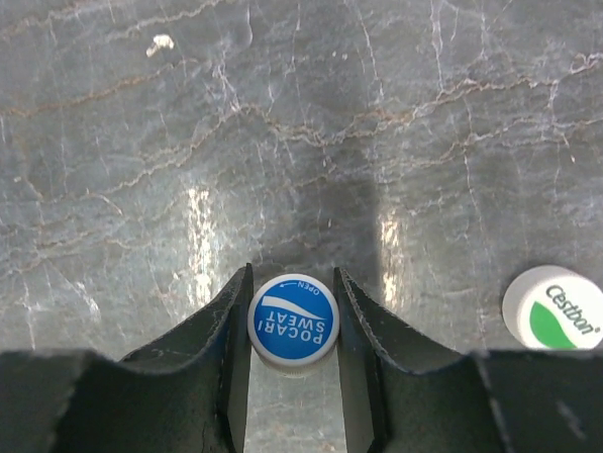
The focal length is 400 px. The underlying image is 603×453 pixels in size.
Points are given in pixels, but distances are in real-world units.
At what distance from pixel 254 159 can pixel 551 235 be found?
11.4cm

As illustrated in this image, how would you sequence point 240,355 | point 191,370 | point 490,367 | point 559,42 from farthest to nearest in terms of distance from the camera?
point 559,42 → point 240,355 → point 191,370 → point 490,367

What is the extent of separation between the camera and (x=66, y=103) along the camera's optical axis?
0.498 feet

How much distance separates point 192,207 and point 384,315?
0.291 feet

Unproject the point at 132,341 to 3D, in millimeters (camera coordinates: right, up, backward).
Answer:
(-70, -47, -163)

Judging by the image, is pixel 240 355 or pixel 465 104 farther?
pixel 465 104

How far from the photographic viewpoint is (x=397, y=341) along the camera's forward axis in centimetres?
8.3

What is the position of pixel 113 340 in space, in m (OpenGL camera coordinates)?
(-0.078, -0.047, -0.163)

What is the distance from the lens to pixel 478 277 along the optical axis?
14.9 cm

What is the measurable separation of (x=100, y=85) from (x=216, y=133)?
0.161ft

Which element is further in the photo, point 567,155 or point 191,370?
point 567,155

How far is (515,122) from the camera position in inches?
5.53

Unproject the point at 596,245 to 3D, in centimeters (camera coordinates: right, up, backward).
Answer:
(10.8, -0.7, -14.4)

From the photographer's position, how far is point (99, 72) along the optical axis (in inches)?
5.87

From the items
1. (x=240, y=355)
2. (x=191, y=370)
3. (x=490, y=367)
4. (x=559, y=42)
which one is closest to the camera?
(x=490, y=367)

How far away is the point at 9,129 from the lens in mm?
155

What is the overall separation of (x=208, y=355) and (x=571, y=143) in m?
0.142

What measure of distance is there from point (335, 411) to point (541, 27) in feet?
0.531

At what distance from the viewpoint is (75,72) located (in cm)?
15.0

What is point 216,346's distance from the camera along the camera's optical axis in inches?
3.18

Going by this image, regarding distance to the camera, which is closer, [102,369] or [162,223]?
[102,369]

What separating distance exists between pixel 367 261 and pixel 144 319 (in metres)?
0.093

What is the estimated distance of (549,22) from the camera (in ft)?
0.444
